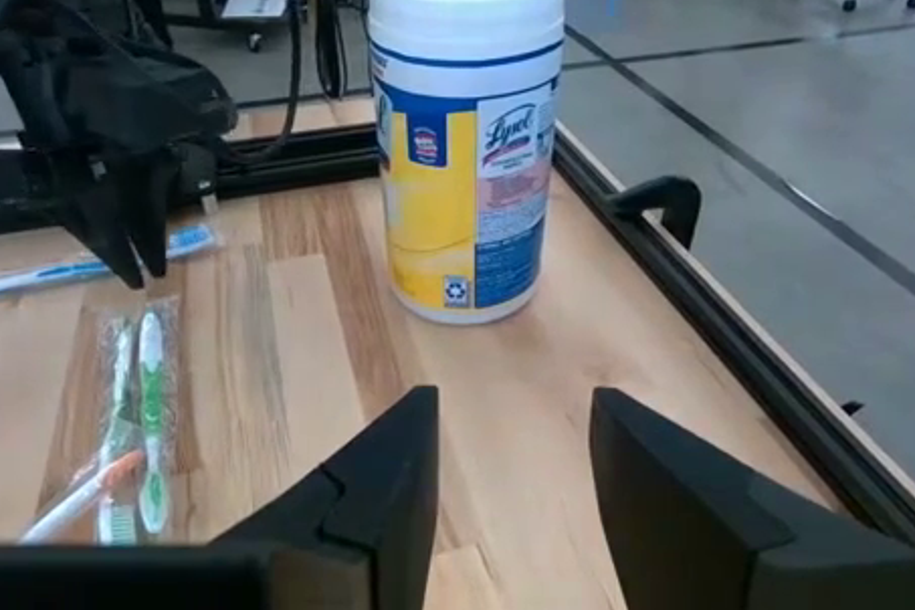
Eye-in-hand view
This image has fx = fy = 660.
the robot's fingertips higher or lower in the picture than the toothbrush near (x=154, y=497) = higher
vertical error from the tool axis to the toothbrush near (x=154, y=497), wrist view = down 6.2 inches
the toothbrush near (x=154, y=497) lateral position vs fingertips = left 6.5 inches
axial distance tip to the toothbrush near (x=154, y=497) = 7.2 inches
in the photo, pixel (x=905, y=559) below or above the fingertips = below
